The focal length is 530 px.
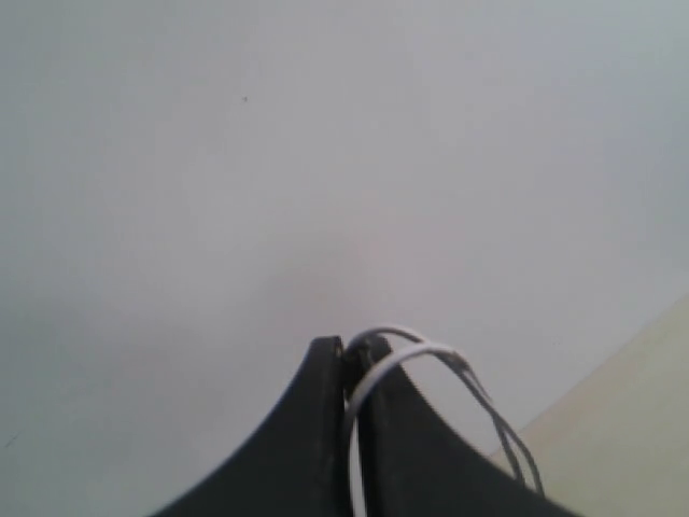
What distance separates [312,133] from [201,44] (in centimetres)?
9.2

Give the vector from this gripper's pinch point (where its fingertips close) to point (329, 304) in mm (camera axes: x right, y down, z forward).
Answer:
(-11, 19, 270)

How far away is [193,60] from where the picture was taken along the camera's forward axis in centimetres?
34.5

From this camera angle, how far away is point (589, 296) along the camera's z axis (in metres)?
0.476

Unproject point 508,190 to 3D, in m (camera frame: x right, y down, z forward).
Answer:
(0.136, -0.037, 0.436)

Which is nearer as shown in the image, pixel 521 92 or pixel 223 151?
pixel 223 151

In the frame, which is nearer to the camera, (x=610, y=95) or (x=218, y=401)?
(x=218, y=401)

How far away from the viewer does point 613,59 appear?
46.5 centimetres

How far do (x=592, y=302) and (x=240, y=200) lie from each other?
0.326 metres

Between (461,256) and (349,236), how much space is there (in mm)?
98

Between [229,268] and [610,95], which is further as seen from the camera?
[610,95]

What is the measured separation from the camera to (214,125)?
0.353 meters

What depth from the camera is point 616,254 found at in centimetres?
48.2

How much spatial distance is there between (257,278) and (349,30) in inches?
7.38

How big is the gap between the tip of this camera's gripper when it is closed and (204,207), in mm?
258

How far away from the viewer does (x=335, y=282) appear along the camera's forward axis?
0.390 m

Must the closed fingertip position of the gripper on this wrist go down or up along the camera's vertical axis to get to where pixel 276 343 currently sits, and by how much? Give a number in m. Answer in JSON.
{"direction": "down", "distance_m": 0.046}

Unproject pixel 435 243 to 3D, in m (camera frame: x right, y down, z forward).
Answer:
(0.073, 0.007, 0.416)

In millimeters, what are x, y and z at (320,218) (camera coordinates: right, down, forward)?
(-16, -12, 382)

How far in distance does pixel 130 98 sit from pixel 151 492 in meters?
0.260

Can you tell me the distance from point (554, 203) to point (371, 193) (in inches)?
6.67

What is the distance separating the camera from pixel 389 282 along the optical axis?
40.5 centimetres

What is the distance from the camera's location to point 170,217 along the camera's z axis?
1.143 ft

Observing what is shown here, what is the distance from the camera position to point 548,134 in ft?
1.460

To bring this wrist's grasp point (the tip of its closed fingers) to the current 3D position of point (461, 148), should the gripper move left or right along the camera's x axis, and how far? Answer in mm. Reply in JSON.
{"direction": "right", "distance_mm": 92}
